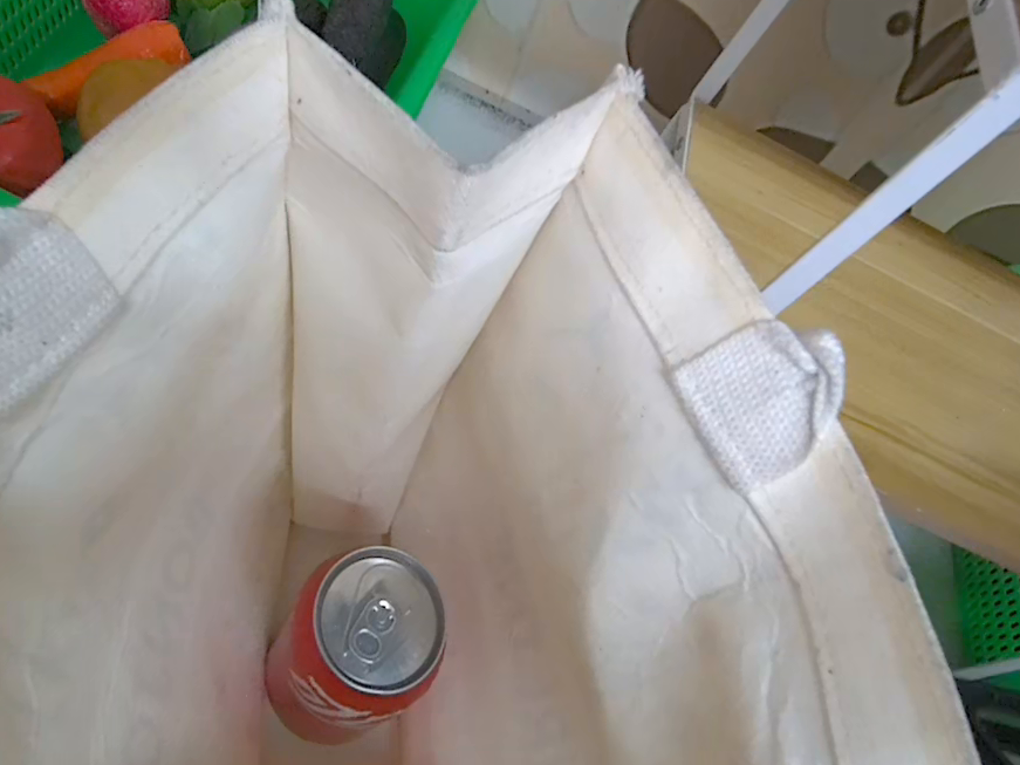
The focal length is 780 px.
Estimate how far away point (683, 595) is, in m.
0.237
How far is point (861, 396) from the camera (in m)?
0.388
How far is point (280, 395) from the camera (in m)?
0.333
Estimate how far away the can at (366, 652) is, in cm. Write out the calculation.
Physical span ≈ 6.0 cm
Edges: (291, 612), (429, 686)
Span in pixels = √((429 − 291)² + (686 − 612)²) = 157 px
Depth = focal length × physical span / span in pixels = 780 × 6.0 / 157 = 29.8 cm
